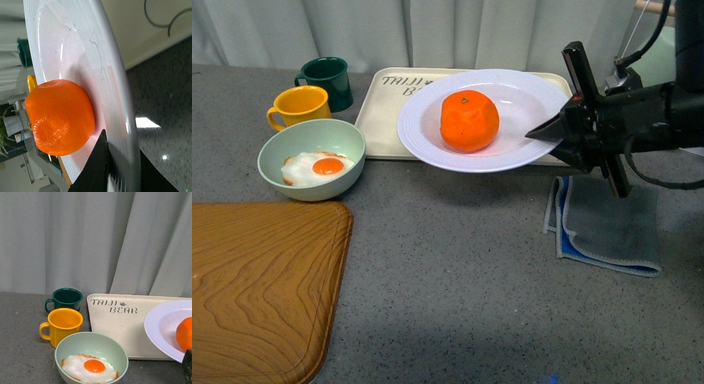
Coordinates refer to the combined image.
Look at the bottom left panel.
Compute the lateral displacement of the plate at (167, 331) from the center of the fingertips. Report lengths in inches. Looks like 8.4 in to the right.
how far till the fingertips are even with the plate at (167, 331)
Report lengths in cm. It's 32.4 cm.
